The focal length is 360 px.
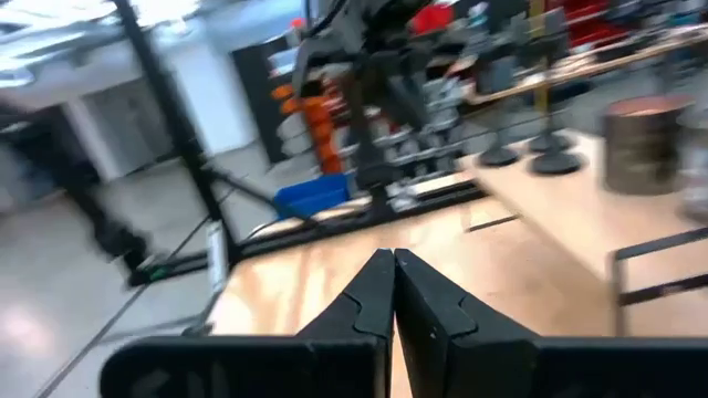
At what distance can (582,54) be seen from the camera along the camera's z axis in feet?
8.184

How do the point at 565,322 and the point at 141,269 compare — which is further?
the point at 141,269

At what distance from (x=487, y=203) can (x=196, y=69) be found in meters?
5.181

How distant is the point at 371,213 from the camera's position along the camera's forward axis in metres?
0.840

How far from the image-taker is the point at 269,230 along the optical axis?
92.6 centimetres

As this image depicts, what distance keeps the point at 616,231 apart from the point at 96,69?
20.298ft

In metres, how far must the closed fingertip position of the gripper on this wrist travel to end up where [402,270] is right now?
0.022

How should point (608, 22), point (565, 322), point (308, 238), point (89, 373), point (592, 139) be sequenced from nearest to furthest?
point (565, 322) < point (592, 139) < point (308, 238) < point (89, 373) < point (608, 22)

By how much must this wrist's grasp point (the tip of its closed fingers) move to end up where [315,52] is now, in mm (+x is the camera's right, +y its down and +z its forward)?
(-44, -141, 183)

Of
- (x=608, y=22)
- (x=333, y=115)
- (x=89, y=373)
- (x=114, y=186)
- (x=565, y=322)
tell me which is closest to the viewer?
(x=565, y=322)

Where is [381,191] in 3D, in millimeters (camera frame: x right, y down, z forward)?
(58, -23, 833)

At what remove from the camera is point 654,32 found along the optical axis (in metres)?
2.350

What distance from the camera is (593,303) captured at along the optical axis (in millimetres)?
451

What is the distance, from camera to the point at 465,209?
77.3cm

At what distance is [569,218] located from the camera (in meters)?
0.375

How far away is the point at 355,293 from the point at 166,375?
44mm

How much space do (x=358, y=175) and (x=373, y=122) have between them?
0.116 m

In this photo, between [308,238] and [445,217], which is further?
[308,238]

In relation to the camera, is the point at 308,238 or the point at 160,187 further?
the point at 160,187

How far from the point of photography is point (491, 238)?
648mm

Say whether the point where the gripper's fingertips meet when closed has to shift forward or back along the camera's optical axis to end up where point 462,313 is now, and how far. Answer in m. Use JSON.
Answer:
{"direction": "back", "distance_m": 0.045}

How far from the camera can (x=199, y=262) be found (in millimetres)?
849

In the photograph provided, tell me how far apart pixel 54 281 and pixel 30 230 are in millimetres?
2576

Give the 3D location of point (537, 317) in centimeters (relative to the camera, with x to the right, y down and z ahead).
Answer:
(23.1, 14.8, 45.3)

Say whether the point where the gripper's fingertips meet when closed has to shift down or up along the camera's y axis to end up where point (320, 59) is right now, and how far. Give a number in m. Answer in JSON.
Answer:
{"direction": "up", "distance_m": 0.140}

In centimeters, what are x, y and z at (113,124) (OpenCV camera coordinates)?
(-358.8, -114.5, 522.8)

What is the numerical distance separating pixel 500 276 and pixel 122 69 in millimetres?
5919
